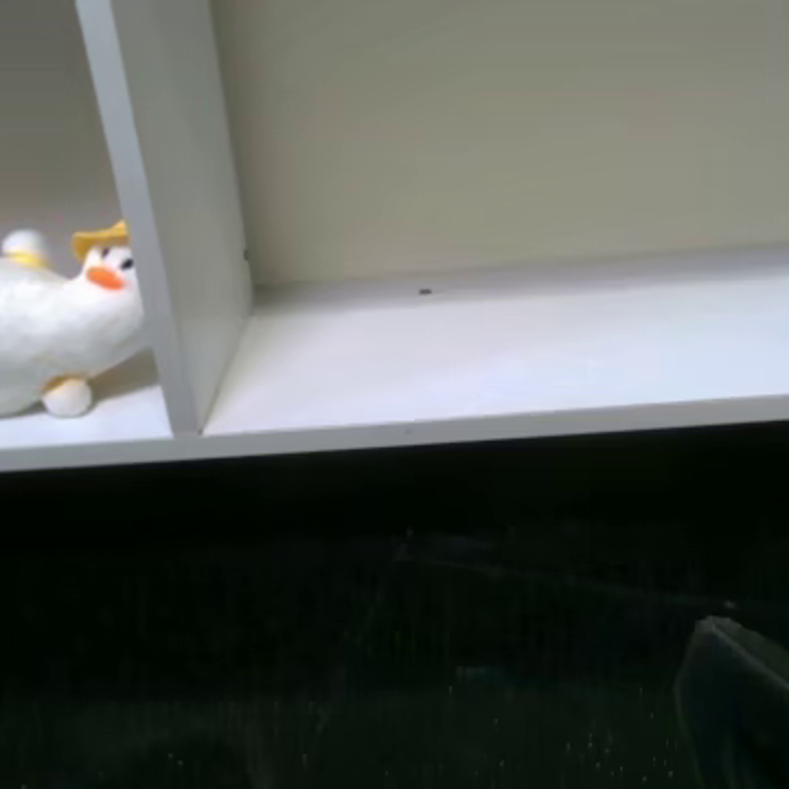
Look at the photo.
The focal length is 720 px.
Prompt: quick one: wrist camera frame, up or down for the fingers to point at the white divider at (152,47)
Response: up

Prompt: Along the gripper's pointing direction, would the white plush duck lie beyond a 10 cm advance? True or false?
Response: true

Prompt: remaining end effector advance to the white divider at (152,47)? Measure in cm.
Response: 24.8

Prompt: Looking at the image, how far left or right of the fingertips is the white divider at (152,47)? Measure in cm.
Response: 8.1 to the left

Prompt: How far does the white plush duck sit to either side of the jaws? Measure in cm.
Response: 14.5 to the left

